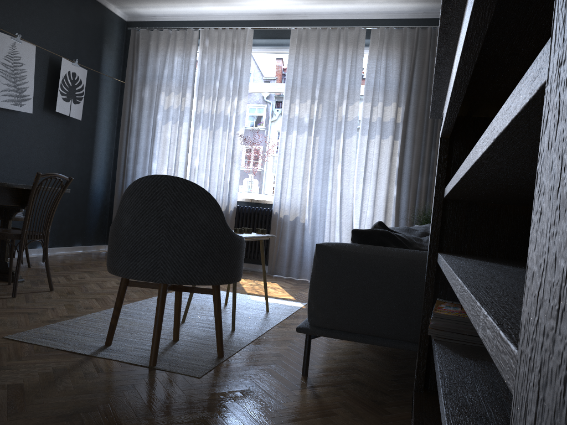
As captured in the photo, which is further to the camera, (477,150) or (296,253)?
(296,253)

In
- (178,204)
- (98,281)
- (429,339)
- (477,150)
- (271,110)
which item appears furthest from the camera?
(271,110)

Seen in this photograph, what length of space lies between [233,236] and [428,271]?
871 millimetres

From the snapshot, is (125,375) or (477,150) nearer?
(477,150)

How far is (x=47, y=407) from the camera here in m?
1.59

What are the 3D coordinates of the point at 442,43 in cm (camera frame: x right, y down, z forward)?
(37, -41, 115)

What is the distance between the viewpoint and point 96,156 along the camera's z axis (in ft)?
19.6

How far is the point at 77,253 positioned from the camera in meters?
5.72

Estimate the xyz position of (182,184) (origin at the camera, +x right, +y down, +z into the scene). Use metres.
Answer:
(-0.42, -0.15, 2.02)

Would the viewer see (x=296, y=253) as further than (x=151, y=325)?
Yes

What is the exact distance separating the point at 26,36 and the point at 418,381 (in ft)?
15.9

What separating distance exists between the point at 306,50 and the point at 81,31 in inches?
99.5

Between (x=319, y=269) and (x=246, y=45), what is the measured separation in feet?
13.8

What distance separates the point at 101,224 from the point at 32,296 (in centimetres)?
307

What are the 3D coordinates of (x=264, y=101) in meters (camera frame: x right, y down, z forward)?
(-0.23, -1.45, 5.98)

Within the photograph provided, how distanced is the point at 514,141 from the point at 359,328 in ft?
5.04

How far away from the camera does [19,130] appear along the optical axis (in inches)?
189

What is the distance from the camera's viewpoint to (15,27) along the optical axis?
4629 mm

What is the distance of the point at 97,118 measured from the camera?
590 centimetres

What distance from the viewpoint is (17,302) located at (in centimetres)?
298

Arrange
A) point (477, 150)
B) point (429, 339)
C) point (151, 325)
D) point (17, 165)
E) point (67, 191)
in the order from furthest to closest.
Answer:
point (17, 165) → point (67, 191) → point (151, 325) → point (429, 339) → point (477, 150)

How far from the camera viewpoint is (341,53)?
534cm

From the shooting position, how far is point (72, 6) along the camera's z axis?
5326 millimetres
